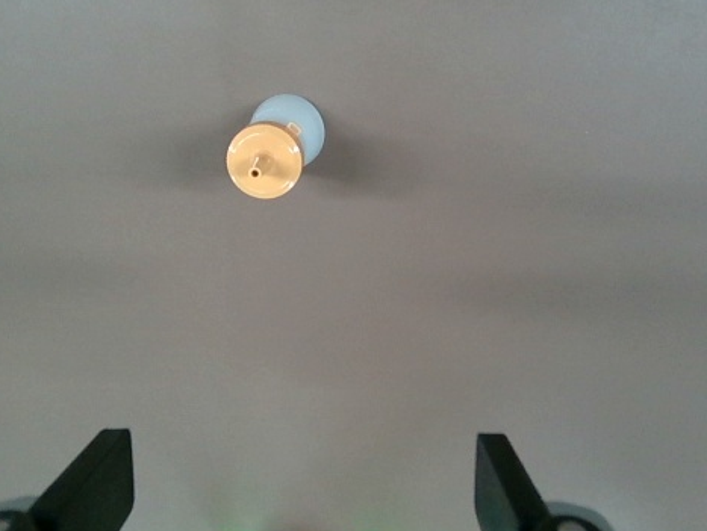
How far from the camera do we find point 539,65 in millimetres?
534

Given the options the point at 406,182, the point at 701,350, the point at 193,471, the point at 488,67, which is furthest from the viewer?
the point at 193,471

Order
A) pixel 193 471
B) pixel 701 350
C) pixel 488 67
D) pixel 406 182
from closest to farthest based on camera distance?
pixel 488 67 → pixel 406 182 → pixel 701 350 → pixel 193 471

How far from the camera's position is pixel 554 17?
1.702ft

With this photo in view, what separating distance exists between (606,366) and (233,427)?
418mm

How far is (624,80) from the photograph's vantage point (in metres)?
0.54

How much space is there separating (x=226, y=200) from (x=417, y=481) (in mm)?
394

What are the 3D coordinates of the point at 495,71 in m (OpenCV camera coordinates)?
(0.132, -0.180, 0.536)

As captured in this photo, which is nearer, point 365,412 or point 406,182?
point 406,182

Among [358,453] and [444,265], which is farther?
[358,453]

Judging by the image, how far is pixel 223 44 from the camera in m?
0.53

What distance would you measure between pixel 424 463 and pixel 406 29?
475 millimetres

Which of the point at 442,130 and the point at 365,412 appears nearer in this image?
the point at 442,130

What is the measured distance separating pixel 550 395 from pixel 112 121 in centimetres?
54.0

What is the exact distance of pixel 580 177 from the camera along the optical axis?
1.874 feet

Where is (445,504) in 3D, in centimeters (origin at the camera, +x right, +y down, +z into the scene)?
(10.9, 28.3, 70.9)

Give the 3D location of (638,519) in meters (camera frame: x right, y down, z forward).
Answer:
(0.341, 0.304, 0.718)

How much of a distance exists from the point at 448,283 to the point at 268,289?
187 millimetres

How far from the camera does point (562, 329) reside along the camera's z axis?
2.062ft

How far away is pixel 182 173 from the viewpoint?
56.8 cm

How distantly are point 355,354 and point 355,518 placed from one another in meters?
0.22

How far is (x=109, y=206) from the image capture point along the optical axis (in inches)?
22.80

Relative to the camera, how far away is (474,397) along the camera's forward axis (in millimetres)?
657
